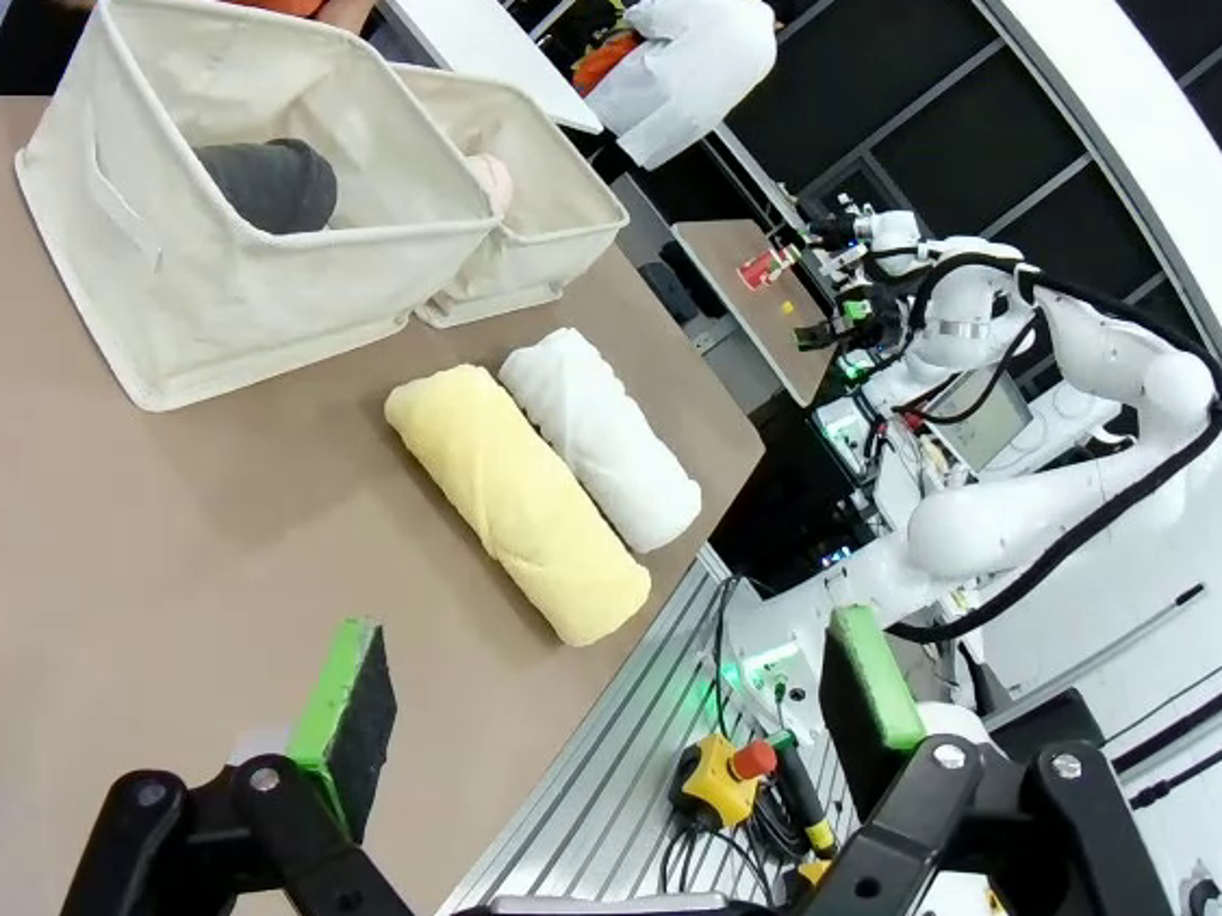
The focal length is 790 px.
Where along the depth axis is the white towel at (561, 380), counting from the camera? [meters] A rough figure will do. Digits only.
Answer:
0.67
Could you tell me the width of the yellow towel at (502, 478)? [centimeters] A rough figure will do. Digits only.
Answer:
8
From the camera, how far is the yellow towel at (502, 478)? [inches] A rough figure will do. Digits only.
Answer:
21
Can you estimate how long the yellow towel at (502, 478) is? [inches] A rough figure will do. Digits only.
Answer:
8
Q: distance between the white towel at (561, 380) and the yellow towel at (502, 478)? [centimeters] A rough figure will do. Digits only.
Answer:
16
